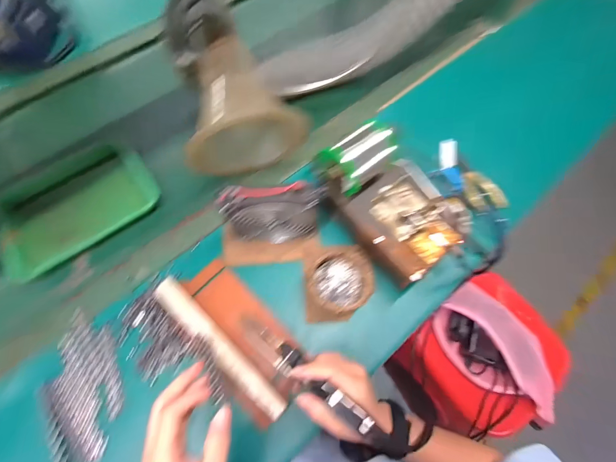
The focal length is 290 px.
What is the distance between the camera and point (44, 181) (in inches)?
18.75

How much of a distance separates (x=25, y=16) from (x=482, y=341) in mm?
1100

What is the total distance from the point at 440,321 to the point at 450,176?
0.333 m

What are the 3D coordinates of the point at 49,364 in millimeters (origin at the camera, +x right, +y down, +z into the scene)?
(-330, 170, 375)

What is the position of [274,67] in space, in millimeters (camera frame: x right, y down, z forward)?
(-55, -271, 485)

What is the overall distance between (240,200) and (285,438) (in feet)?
1.014

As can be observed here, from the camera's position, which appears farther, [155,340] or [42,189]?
[42,189]

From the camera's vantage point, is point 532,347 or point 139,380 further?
point 532,347

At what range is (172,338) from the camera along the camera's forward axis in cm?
39.1

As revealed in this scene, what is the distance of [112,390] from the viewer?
37.1 cm

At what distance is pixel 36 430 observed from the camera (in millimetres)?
348

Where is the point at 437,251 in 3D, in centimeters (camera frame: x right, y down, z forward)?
(16.3, 2.6, 37.0)

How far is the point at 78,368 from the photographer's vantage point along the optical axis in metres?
0.379

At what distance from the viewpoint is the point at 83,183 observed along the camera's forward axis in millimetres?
491

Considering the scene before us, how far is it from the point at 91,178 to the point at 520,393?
89.6 centimetres

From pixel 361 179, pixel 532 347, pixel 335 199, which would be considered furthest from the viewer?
pixel 532 347

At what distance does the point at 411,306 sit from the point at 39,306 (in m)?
0.520

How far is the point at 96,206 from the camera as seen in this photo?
1.580ft

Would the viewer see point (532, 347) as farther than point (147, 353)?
Yes

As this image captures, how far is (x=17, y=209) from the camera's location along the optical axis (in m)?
0.454

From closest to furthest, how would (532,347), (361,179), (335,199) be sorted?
(361,179)
(335,199)
(532,347)

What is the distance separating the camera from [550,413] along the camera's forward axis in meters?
0.580

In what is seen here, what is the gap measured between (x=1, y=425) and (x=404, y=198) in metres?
0.567
